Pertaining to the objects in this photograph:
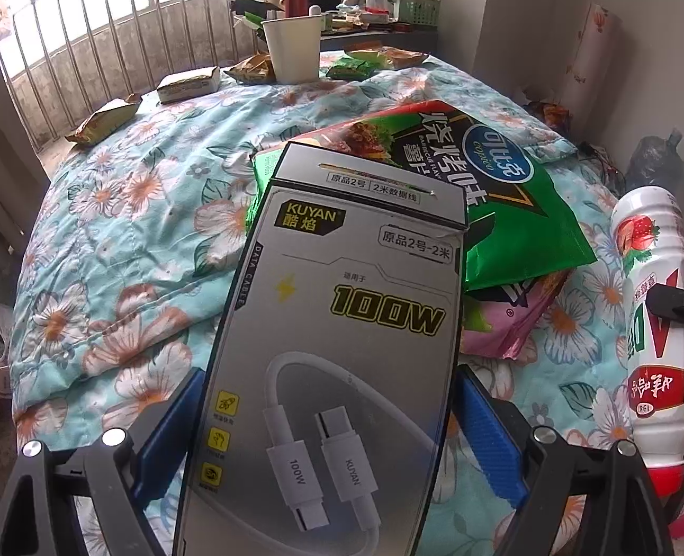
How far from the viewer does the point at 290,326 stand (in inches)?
3.98

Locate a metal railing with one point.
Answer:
(117, 32)

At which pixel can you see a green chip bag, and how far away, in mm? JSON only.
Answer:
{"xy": [488, 196], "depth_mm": 187}

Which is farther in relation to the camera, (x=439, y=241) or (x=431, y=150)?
(x=431, y=150)

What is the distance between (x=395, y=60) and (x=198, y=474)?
0.482 m

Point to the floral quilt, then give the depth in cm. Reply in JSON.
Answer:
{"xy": [128, 244], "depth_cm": 18.9}

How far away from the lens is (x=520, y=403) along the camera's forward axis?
0.480 feet

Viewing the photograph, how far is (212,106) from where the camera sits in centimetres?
28.8

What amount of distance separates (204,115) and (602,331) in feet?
1.283

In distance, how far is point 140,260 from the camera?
0.600 feet

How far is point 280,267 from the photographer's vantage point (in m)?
0.108

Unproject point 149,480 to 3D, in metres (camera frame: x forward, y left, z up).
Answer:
(0.058, 0.048, -0.050)

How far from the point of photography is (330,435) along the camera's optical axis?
0.088 meters

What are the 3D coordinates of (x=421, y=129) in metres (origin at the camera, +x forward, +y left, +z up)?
(0.206, -0.056, 0.103)

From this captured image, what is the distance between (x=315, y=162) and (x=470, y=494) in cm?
16.6

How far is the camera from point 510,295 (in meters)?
0.169

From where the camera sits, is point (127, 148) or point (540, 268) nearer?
point (540, 268)

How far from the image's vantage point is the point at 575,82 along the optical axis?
0.970 metres

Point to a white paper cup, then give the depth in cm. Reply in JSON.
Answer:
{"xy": [292, 48], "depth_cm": 30.0}

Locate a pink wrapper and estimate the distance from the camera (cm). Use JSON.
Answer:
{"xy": [509, 329], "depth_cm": 16.1}

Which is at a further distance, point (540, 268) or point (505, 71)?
point (505, 71)

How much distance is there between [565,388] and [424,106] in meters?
0.213

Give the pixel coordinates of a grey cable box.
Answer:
[340,371]
